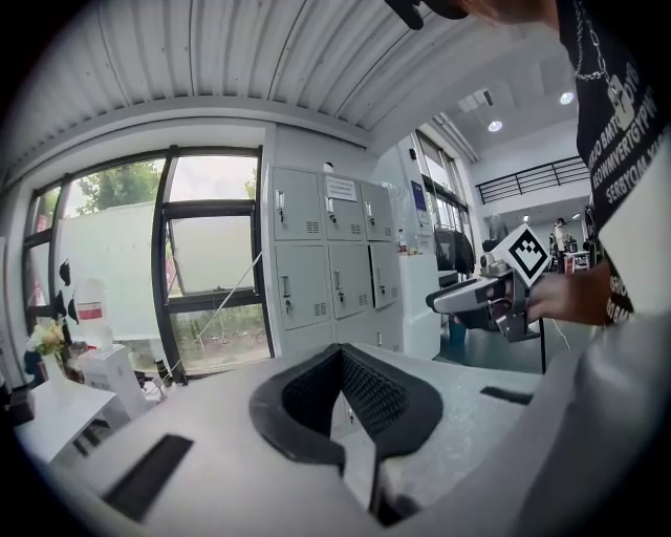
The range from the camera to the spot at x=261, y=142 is 131 centimetres.
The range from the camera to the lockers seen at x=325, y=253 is 89 centimetres.
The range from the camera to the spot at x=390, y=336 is 110 centimetres.
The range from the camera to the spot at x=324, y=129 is 138 centimetres.
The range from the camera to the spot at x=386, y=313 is 108 centimetres.
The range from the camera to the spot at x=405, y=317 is 117 centimetres.
